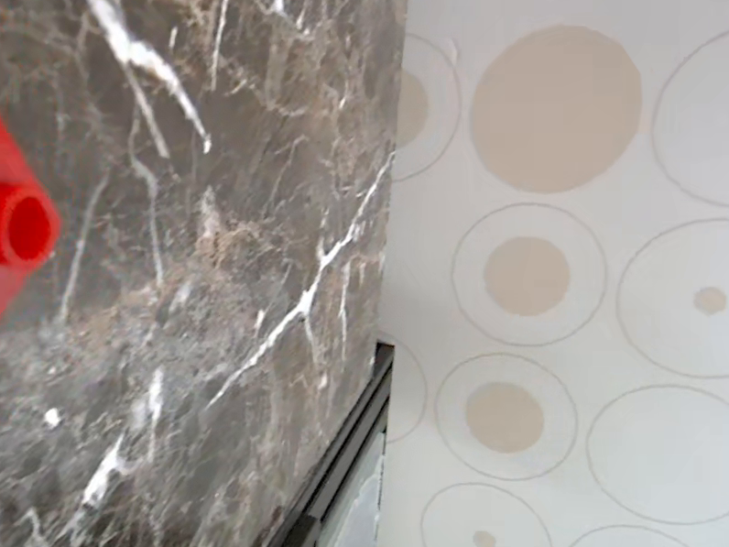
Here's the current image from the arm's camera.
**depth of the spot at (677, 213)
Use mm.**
488 millimeters

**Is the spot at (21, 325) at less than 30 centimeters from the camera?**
yes

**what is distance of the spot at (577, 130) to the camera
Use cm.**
48.8 centimeters

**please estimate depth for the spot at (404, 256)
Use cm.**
53.6 centimeters

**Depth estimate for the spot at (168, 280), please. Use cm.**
17.7 centimeters

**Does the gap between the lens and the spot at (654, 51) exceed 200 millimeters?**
yes

